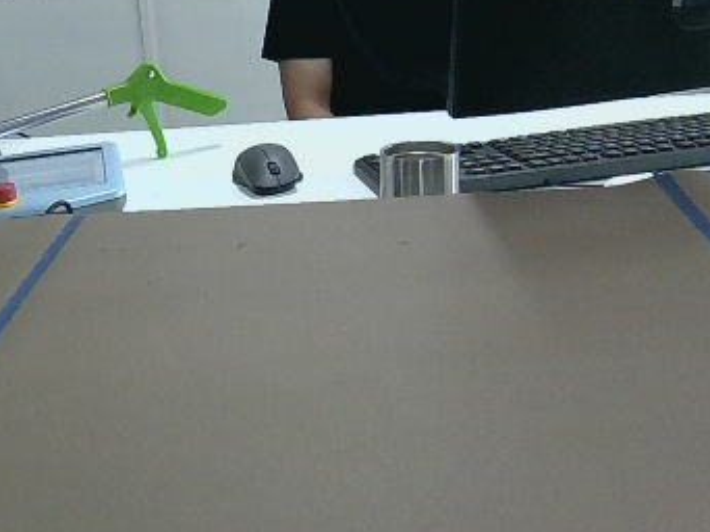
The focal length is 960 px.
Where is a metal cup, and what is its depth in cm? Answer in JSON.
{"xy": [414, 167], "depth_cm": 69.2}
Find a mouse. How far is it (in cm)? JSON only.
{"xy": [266, 167], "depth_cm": 104.5}
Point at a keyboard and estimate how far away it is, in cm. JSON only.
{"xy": [692, 140], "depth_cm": 101.8}
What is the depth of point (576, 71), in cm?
71.7
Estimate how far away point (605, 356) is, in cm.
43.0
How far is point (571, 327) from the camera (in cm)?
45.9
